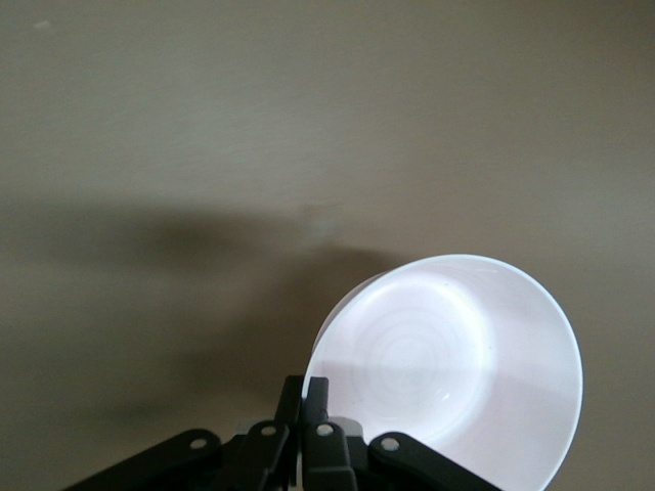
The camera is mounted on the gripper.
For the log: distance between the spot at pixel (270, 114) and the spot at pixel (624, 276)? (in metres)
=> around 0.277 m
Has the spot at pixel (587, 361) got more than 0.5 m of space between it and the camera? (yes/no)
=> no
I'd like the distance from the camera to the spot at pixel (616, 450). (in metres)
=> around 0.319 m
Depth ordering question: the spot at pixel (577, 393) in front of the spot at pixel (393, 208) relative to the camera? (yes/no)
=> yes
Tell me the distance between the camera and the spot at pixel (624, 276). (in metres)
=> around 0.290 m
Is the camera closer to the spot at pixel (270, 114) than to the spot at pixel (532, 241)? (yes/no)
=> yes
